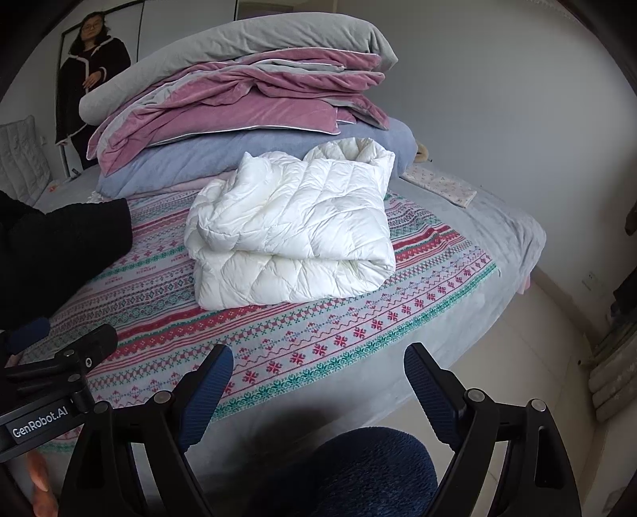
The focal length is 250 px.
closest to cam between point (x=270, y=429) and point (x=344, y=120)?
Options: point (x=344, y=120) | point (x=270, y=429)
point (x=270, y=429)
Do you think point (x=214, y=156) or point (x=136, y=331) is closer to the camera?
Options: point (x=136, y=331) | point (x=214, y=156)
point (x=136, y=331)
Camera distance of point (x=277, y=385)?
Options: 46.4 centimeters | 23.6 centimeters
23.6 centimeters
depth of point (x=454, y=255)
Options: 30.7 centimeters | 43.2 centimeters | 21.8 centimeters | 15.5 centimeters
43.2 centimeters
Work out how far point (x=179, y=126) is from the camera's viewpoint.
Options: 41.9 centimeters | 25.2 centimeters | 69.7 centimeters
41.9 centimeters
Between point (x=344, y=120) and point (x=214, y=156), how far is it?
Options: 47.2 centimeters | 31.4 centimeters | 14.0 centimeters | 21.0 centimeters
31.4 centimeters
Please give distance of point (x=179, y=126) from point (x=454, y=255).
Options: 127.7 centimeters | 17.7 centimeters | 34.2 centimeters | 66.1 centimeters
66.1 centimeters
